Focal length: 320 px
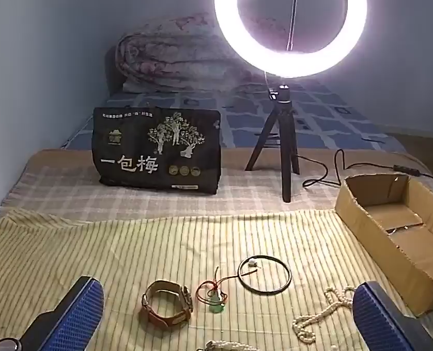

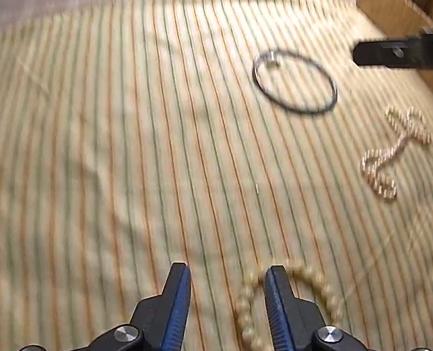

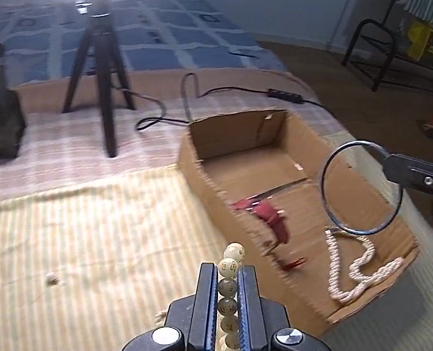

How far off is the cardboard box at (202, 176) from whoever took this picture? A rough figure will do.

Approx. 31 centimeters.

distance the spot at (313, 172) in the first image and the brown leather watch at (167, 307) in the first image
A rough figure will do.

Approx. 44 centimeters.

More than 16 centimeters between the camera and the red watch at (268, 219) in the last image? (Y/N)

Y.

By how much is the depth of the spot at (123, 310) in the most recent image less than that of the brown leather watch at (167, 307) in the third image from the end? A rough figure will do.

10 centimeters.

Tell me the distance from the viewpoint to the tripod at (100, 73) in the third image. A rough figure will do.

Approx. 36 centimeters.

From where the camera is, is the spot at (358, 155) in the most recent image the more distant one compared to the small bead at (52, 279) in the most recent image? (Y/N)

Y.

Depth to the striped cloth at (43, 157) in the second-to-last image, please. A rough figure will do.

Approx. 18 centimeters.

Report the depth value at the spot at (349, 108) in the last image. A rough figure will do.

Approx. 144 centimeters.

